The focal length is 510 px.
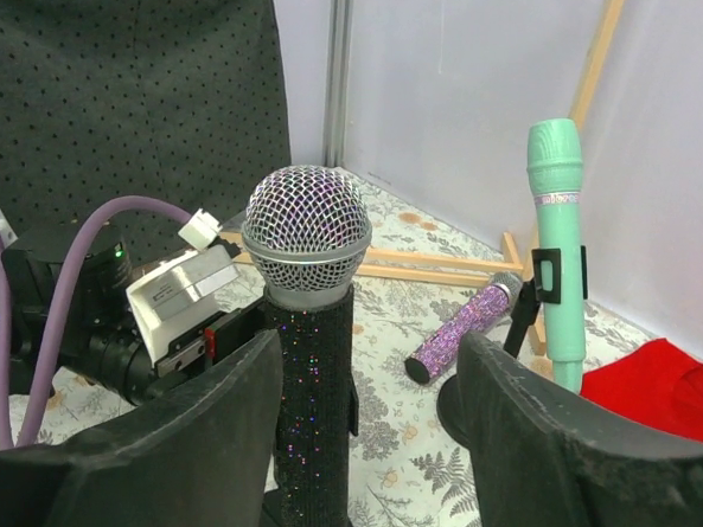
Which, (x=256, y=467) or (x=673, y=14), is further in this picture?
(x=673, y=14)

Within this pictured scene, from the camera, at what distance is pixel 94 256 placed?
314 millimetres

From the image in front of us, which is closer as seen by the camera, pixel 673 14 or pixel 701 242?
pixel 673 14

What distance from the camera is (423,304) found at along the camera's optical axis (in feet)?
2.284

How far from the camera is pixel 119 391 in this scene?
33.4 centimetres

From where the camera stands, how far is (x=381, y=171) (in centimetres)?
101.6

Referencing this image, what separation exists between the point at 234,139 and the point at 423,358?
1.333 ft

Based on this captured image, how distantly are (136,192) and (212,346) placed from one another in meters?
0.389

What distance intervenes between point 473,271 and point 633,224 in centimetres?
22.5

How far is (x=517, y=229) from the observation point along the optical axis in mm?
822

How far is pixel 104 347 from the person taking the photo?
1.095ft

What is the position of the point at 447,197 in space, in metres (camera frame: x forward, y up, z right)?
(0.910, 0.118, 0.171)

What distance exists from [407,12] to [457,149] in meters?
0.239

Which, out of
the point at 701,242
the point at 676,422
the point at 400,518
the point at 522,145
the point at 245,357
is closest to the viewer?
the point at 245,357

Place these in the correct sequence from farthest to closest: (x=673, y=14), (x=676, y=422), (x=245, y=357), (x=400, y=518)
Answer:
(x=673, y=14)
(x=676, y=422)
(x=400, y=518)
(x=245, y=357)

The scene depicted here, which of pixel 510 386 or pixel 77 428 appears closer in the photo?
pixel 510 386

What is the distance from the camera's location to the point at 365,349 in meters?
0.615

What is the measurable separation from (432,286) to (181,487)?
0.682m

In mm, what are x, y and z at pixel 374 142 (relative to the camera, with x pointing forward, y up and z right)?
(1005, 235, 45)

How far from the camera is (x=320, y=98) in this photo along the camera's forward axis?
3.365 feet

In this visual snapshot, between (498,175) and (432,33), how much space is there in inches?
9.92

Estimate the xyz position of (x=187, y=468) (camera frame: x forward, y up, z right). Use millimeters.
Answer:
(74, -30, -24)

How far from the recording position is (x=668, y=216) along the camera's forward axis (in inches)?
25.51
